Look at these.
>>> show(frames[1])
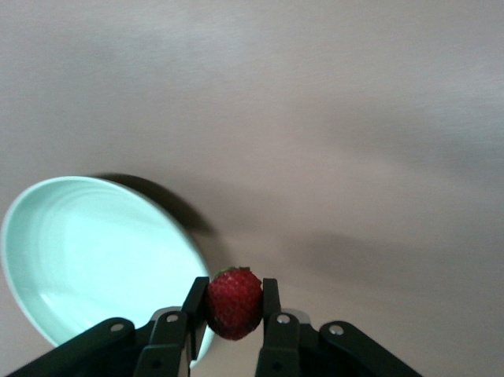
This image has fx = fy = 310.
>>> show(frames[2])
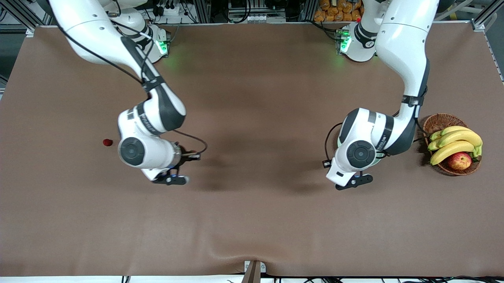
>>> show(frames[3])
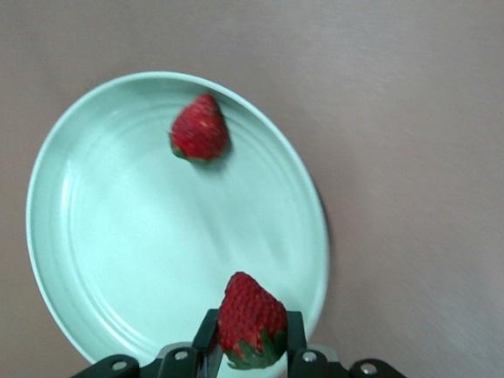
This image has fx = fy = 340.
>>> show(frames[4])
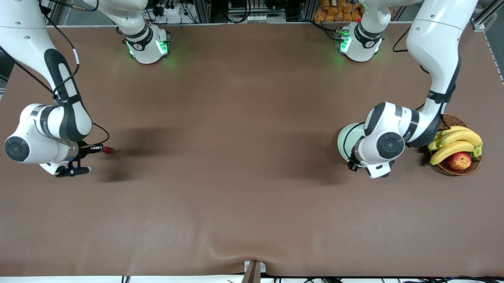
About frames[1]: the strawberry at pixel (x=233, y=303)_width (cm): 2.5
